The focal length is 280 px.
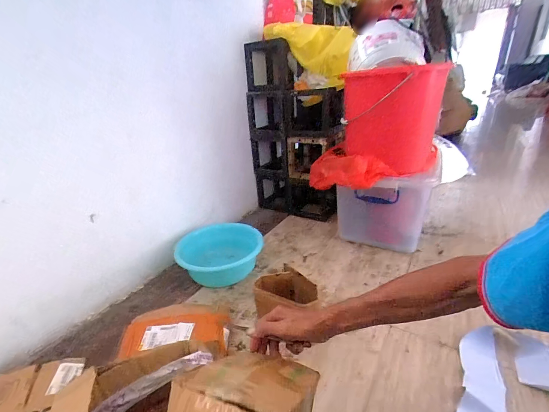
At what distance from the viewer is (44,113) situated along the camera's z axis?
2.279 feet

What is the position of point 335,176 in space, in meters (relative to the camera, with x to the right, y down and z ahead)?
(0.216, -0.105, 1.007)

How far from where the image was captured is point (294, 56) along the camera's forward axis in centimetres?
127.4

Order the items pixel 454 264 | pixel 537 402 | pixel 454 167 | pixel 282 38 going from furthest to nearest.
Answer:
1. pixel 454 167
2. pixel 282 38
3. pixel 537 402
4. pixel 454 264

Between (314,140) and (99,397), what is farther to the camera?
(314,140)

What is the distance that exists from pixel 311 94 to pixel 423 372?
3.469 feet

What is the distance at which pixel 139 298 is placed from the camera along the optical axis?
3.031 ft

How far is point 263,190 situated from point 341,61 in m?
0.685

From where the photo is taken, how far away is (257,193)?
1.460 m

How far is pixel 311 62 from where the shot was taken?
3.651 ft

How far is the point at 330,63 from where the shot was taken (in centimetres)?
110.6

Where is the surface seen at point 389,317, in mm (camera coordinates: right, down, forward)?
(178, 173, 435)

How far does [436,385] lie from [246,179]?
1.078m

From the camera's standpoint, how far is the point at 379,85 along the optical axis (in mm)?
846

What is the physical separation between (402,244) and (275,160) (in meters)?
0.716

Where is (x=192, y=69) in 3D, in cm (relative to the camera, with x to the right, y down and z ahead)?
(-36.0, -59.3, 121.7)

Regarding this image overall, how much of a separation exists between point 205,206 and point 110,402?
2.955ft

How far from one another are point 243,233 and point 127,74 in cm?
66.7

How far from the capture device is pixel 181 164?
1151 millimetres

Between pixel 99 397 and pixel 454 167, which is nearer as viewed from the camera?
pixel 99 397

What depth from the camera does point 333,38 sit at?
121.8cm

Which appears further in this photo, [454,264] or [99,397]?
[99,397]

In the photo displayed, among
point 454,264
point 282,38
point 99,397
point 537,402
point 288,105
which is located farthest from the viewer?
point 288,105
